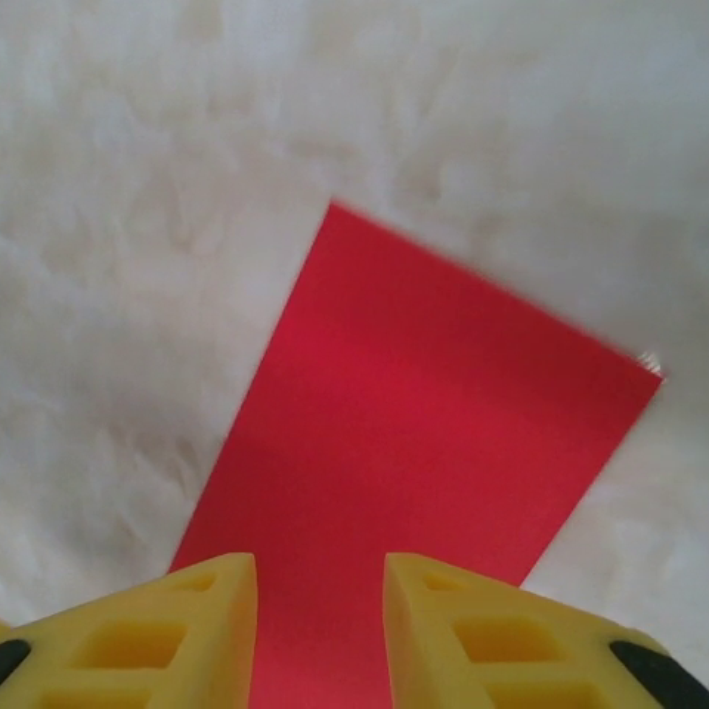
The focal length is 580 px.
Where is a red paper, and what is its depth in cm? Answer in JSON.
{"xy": [424, 414], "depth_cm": 14.9}
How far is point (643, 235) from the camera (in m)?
0.121
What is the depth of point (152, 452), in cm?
20.4
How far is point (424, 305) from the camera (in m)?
0.148
